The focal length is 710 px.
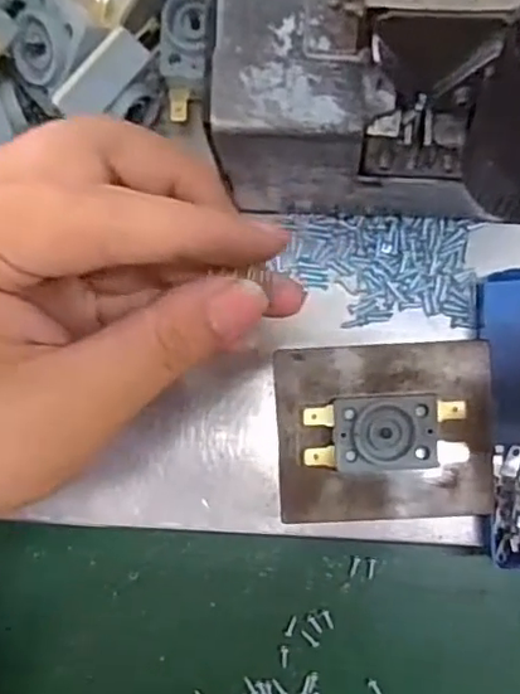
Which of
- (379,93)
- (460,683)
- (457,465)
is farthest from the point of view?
(460,683)

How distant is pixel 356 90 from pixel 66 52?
117mm

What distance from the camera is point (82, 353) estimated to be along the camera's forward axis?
188 mm

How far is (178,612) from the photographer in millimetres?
303

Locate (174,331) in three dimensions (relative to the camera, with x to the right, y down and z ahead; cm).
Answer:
(-2.2, -0.3, 19.0)

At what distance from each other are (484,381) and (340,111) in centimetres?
10.5

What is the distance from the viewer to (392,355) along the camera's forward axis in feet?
0.86

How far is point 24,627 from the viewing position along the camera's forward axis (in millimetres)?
311

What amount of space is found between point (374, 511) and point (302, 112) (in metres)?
0.13

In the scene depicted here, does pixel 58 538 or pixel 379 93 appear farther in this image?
pixel 58 538

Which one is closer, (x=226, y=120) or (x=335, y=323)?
(x=226, y=120)

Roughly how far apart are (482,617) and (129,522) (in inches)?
6.16

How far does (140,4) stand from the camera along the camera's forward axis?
0.29 m

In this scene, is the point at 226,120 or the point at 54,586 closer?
the point at 226,120

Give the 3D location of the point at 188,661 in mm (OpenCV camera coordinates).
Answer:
(-32, 139, 299)

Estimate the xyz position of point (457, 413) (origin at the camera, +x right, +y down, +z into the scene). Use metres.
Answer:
(0.072, 0.025, 0.258)

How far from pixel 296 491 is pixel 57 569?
0.410 feet

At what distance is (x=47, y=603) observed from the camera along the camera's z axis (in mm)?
311

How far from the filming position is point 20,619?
12.27 inches

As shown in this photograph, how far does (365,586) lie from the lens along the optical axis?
0.30 metres

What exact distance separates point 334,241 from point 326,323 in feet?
0.10

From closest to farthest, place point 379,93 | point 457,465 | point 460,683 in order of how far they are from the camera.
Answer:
point 379,93 → point 457,465 → point 460,683

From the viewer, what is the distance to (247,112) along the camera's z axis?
221 millimetres
